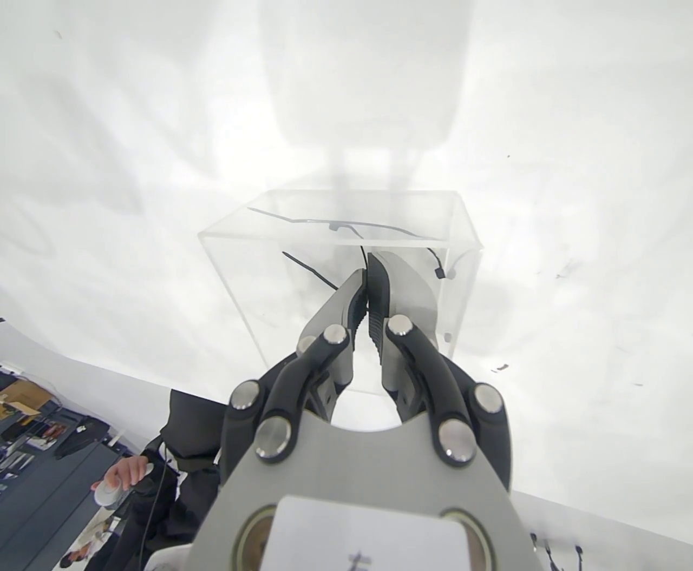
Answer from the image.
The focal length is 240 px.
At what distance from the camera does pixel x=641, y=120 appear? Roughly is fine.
About 8 centimeters.

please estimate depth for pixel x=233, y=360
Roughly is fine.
About 22 centimeters.

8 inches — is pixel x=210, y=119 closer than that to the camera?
Yes.

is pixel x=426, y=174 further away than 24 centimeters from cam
No.

